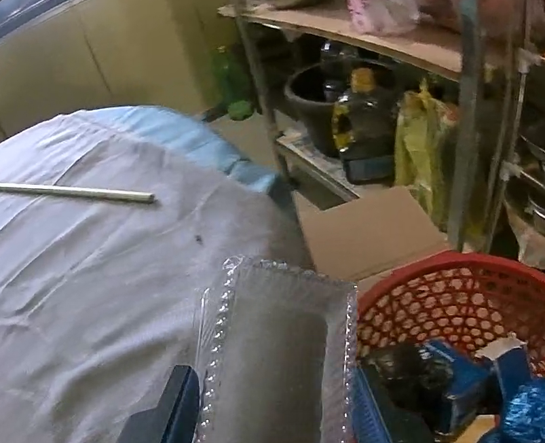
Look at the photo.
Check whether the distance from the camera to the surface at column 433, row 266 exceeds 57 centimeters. Nope
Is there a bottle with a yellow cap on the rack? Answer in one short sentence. Yes, a bottle with a yellow cap stands on the rack.
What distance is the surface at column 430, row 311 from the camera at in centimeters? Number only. 36.7
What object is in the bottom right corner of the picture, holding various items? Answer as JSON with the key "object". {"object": "red plastic basket"}
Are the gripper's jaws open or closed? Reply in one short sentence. The gripper's jaws are open.
